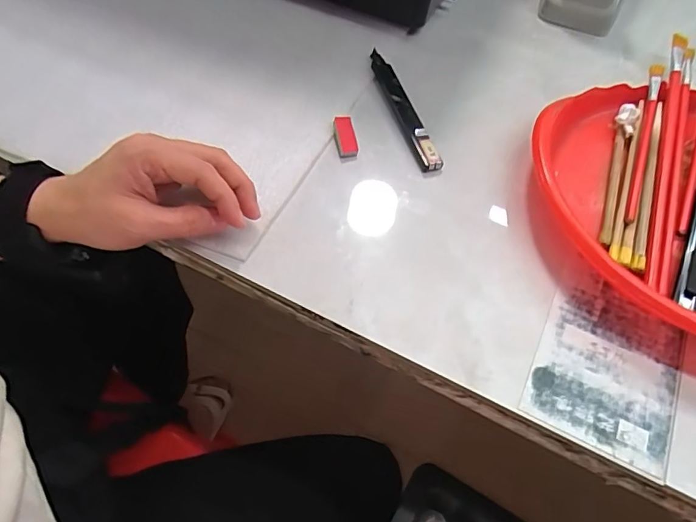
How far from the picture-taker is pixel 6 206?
0.933 ft

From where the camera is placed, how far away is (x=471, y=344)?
0.293 metres

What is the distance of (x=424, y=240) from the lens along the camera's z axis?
330mm

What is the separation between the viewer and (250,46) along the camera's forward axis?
42.9 centimetres

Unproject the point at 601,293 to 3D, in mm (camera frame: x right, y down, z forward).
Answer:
(164, 21, 313)

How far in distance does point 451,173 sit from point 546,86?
5.24 inches

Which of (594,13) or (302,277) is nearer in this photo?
(302,277)

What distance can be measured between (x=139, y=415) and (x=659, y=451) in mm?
449

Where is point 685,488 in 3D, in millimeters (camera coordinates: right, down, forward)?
(176, 119, 252)

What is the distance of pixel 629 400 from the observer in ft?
0.910

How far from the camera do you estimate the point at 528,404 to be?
0.896 feet

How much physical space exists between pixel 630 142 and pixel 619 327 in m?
0.157

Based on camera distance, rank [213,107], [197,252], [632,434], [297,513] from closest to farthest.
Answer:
[632,434] < [197,252] < [213,107] < [297,513]

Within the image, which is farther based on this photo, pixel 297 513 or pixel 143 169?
pixel 297 513

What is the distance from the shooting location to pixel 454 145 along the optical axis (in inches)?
14.50

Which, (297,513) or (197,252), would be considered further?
(297,513)

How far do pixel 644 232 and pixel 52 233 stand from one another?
1.245 feet

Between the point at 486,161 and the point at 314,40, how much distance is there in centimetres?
19.7

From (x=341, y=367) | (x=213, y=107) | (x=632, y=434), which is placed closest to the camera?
(x=632, y=434)

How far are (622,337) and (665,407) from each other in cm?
4.5

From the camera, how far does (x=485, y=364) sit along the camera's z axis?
28.5 centimetres

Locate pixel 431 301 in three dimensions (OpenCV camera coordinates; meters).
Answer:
(0.053, 0.026, 0.306)

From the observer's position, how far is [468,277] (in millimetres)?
318
